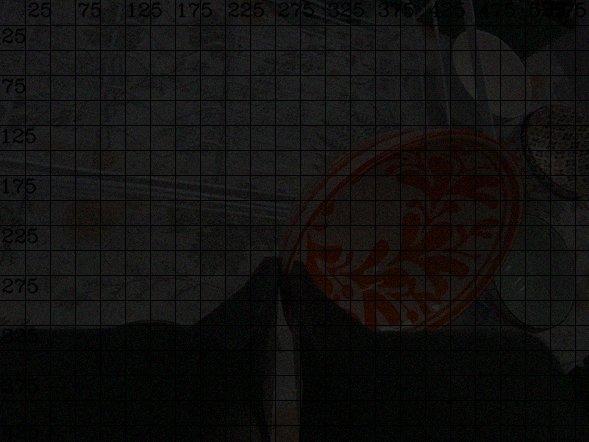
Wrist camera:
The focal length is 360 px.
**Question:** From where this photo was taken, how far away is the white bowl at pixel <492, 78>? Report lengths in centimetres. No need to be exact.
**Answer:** 45cm.

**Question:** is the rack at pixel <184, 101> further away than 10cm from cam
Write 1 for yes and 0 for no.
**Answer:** 1

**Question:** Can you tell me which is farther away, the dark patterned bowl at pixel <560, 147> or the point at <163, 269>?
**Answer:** The dark patterned bowl at pixel <560, 147>.

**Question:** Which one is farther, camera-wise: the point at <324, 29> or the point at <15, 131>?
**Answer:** The point at <324, 29>.

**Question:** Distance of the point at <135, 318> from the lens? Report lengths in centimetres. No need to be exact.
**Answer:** 28cm.

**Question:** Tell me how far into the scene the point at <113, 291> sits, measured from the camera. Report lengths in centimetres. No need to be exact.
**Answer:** 28cm.

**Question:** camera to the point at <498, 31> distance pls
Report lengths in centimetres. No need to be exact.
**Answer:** 48cm.

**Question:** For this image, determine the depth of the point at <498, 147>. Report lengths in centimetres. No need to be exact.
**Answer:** 14cm.

